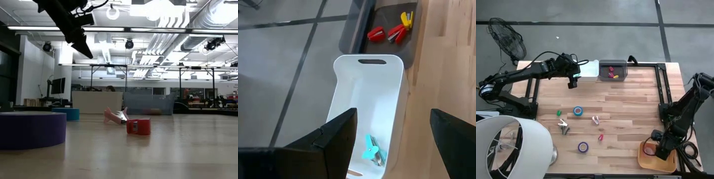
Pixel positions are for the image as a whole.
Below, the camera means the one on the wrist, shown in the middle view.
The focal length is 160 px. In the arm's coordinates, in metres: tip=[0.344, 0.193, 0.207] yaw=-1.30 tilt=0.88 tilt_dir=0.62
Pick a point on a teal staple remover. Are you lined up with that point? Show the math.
Teal staple remover: pixel (373, 152)
Where the gripper would land if lowered straight down: (431, 149)
Error right in the image ≈ -0.087 m
Error up in the image ≈ -0.004 m
Image right, in the arm's axes = (cos(yaw), sin(yaw)) = (cos(-1.30), sin(-1.30)) = (0.267, -0.964)
Image up, in the arm's axes = (-sin(yaw), cos(yaw)) = (0.964, 0.267)
Move = error right × image right + error up × image up = -0.087 × (0.267, -0.964) + (-0.004) × (0.964, 0.267) = (-0.027, 0.083) m
Goal = tip + move = (0.344, 0.193) + (-0.027, 0.083) = (0.317, 0.276) m
Length of the move = √((-0.027)² + 0.083²) = 0.087 m
Lined up (within 0.02 m)? 0.087 ≥ 0.02, so no
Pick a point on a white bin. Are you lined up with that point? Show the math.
White bin: pixel (369, 124)
Where the gripper would land if lowered straight down: (431, 149)
Error right in the image ≈ -0.111 m
Error up in the image ≈ 0.052 m
Image right, in the arm's axes = (cos(yaw), sin(yaw)) = (cos(-1.30), sin(-1.30)) = (0.267, -0.964)
Image up, in the arm's axes = (-sin(yaw), cos(yaw)) = (0.964, 0.267)
Move = error right × image right + error up × image up = -0.111 × (0.267, -0.964) + 0.052 × (0.964, 0.267) = (0.020, 0.121) m
Goal = tip + move = (0.344, 0.193) + (0.020, 0.121) = (0.364, 0.314) m
Length of the move = √(0.020² + 0.121²) = 0.123 m
Lined up (within 0.02 m)? 0.123 ≥ 0.02, so no
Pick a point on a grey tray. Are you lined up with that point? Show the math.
Grey tray: pixel (389, 29)
Where the gripper would land if lowered straight down: (431, 149)
Error right in the image ≈ -0.056 m
Error up in the image ≈ 0.267 m
Image right, in the arm's axes = (cos(yaw), sin(yaw)) = (cos(-1.30), sin(-1.30)) = (0.267, -0.964)
Image up, in the arm's axes = (-sin(yaw), cos(yaw)) = (0.964, 0.267)
Move = error right × image right + error up × image up = -0.056 × (0.267, -0.964) + 0.267 × (0.964, 0.267) = (0.242, 0.125) m
Goal = tip + move = (0.344, 0.193) + (0.242, 0.125) = (0.586, 0.318) m
Length of the move = √(0.242² + 0.125²) = 0.272 m
Lined up (within 0.02 m)? 0.272 ≥ 0.02, so no
